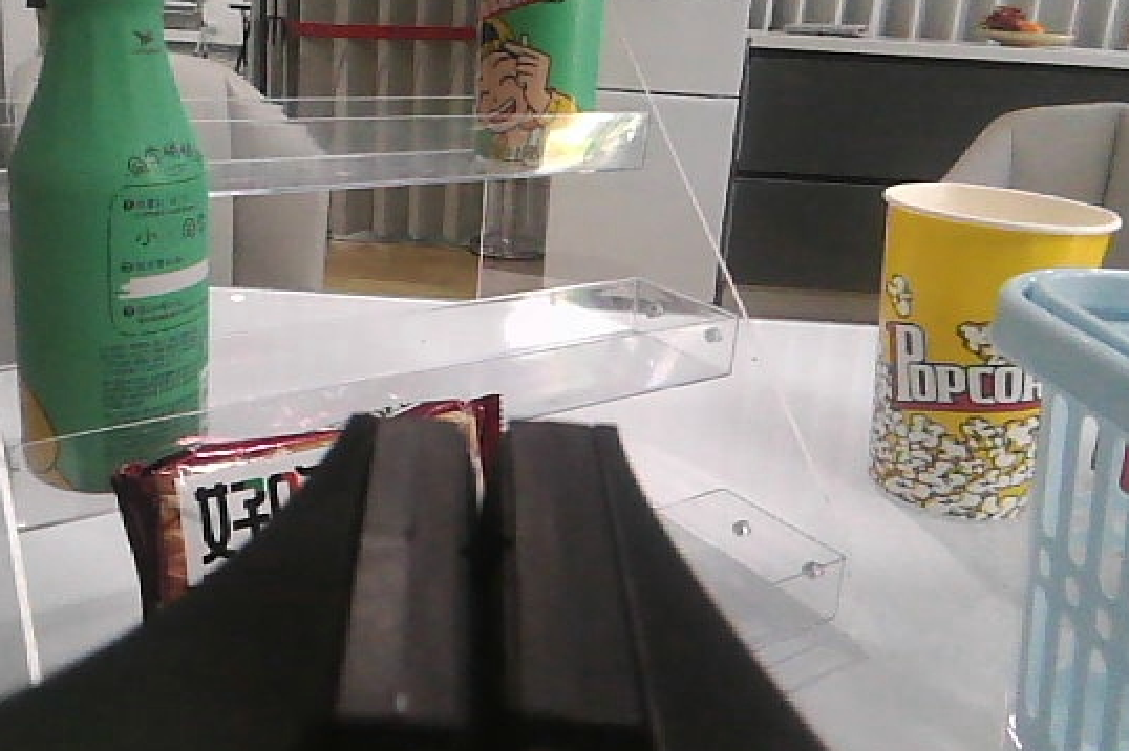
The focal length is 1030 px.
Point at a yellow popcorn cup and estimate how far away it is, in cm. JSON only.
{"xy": [955, 405], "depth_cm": 57.2}
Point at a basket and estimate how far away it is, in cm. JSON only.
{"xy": [1077, 328], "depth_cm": 32.5}
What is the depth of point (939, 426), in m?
0.581
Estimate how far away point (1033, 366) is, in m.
0.334
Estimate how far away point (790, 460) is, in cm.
66.2
